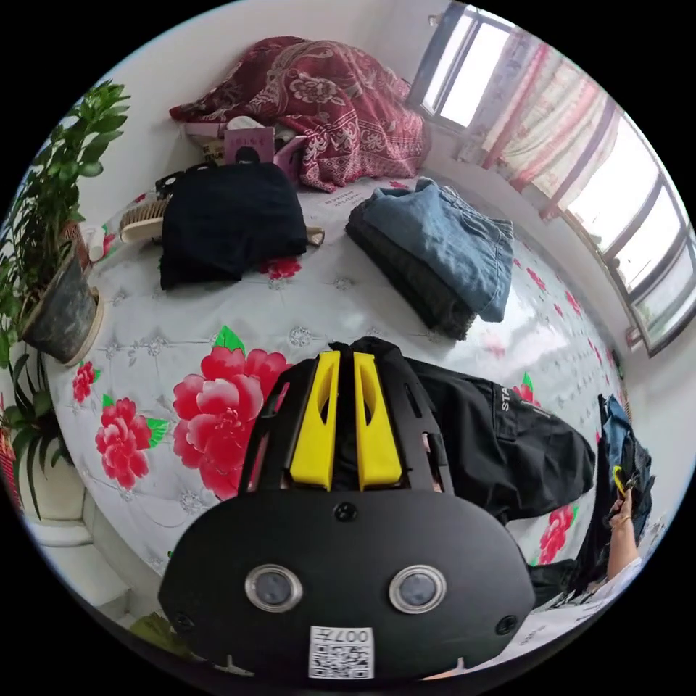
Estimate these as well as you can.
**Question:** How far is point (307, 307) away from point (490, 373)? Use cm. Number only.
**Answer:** 38.5

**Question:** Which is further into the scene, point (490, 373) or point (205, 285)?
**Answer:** point (490, 373)

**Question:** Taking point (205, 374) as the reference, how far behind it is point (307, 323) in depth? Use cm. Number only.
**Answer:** 7.1

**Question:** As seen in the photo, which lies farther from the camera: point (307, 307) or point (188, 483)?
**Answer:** point (307, 307)

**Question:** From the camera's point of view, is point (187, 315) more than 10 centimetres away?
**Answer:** yep

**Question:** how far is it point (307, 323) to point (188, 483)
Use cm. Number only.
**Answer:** 29.2

